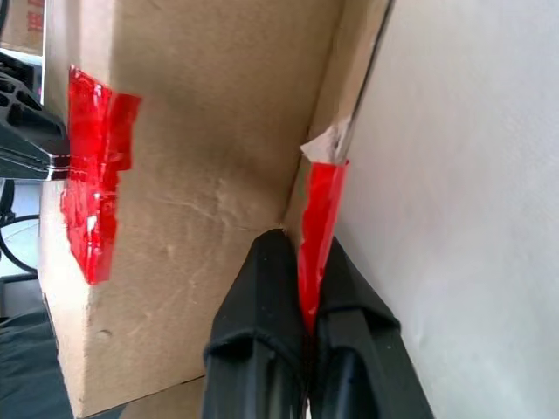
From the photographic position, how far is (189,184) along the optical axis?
0.082 meters

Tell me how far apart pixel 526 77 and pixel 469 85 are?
14 millimetres

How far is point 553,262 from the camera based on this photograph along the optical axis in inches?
3.48

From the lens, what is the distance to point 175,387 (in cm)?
12.1

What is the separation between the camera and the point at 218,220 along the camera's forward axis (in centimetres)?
8.8

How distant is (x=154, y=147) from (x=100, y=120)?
0.037ft

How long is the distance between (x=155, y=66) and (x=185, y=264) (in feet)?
0.165

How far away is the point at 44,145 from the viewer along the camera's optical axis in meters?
0.105

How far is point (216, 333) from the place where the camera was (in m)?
0.060

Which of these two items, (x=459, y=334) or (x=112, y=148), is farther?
(x=459, y=334)

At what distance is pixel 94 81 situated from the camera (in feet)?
0.231

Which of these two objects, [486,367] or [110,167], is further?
[486,367]

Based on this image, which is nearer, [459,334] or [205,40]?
[205,40]

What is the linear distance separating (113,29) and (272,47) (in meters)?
0.031

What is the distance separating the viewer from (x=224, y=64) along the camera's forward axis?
6.9cm

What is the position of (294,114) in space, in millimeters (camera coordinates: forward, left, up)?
(86, -5, 24)

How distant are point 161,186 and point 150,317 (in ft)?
0.145

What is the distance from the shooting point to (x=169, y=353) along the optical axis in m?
0.112

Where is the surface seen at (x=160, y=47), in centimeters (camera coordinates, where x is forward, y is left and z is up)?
(6.4, 2.1, 3.0)

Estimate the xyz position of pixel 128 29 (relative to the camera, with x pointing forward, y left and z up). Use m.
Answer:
(0.062, 0.027, 0.033)

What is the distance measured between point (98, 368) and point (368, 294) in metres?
0.087
